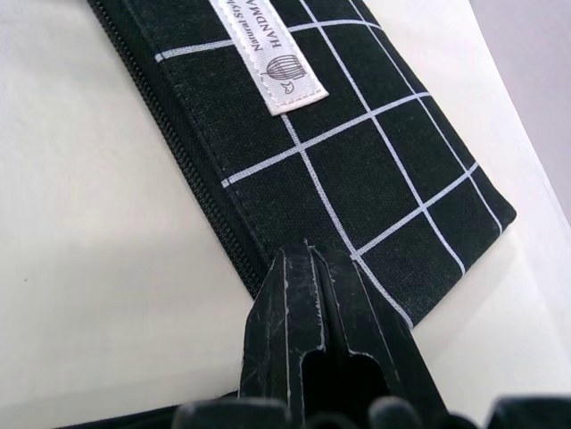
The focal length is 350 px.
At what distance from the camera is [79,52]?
11.4 centimetres

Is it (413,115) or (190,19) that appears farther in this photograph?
(413,115)

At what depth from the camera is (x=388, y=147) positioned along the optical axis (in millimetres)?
138

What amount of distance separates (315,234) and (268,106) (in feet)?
0.15

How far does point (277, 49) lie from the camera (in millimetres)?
125

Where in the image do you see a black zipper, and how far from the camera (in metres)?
[168,126], 0.108 metres

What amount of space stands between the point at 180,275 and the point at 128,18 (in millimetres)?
80

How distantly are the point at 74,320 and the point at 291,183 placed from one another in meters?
0.07

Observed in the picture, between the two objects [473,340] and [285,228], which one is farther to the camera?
[473,340]

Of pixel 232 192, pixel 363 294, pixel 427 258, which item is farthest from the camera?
pixel 427 258

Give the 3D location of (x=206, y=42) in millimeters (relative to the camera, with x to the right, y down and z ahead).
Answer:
(-24, -55, 113)

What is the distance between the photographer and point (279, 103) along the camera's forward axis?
0.390 ft

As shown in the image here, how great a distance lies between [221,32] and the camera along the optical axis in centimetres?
11.7

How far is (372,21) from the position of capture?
0.528ft

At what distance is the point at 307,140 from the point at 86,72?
0.246 feet

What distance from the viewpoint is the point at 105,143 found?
0.355 feet

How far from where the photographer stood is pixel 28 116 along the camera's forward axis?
0.329ft

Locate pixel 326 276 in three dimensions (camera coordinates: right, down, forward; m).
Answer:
(0.010, 0.013, 0.077)
